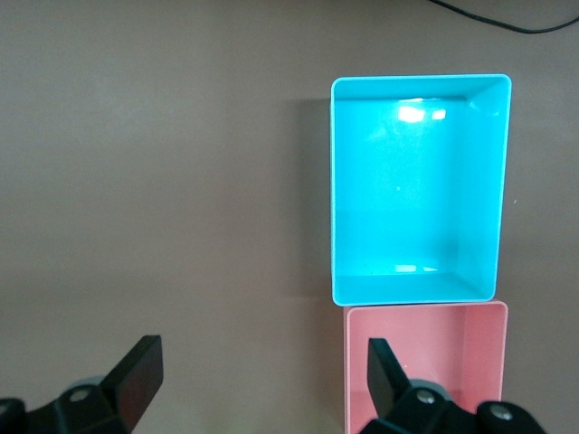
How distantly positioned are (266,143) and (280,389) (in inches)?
17.44

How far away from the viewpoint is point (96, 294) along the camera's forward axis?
1.990 feet

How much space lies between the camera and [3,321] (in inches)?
24.08

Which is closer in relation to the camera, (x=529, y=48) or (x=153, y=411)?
(x=529, y=48)

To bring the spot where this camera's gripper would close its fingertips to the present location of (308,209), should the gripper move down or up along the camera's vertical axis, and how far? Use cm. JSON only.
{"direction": "up", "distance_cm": 7.5}

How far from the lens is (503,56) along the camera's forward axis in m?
0.547

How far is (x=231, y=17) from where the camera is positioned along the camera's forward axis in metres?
0.534

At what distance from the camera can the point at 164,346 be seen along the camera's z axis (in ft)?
2.046

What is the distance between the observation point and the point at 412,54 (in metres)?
0.546

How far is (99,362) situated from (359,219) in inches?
20.95

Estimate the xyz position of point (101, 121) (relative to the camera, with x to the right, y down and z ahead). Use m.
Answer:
(-0.306, -0.156, 0.559)

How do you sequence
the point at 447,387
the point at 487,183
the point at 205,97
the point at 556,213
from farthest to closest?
the point at 447,387 → the point at 556,213 → the point at 205,97 → the point at 487,183

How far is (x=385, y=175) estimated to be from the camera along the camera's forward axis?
1.896 feet

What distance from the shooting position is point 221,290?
0.608 metres

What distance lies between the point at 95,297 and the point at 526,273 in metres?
0.754

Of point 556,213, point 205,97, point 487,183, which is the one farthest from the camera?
point 556,213

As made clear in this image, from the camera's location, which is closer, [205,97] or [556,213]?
[205,97]

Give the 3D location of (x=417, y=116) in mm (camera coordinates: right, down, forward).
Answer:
(203, -165, 562)

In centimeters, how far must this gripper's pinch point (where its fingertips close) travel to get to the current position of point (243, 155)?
44.2

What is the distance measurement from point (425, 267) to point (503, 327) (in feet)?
0.472

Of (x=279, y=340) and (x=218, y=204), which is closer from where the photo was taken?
(x=218, y=204)

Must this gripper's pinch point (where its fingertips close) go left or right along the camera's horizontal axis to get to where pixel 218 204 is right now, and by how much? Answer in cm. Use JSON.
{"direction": "left", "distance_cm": 11.1}

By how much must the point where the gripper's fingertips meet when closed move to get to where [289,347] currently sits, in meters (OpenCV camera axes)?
(0.007, 0.172, 0.463)

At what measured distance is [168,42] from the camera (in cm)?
53.9

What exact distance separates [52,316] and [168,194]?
1.006ft

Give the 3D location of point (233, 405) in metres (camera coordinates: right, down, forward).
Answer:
(-0.108, 0.348, 0.646)

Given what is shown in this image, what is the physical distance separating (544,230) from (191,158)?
608 mm
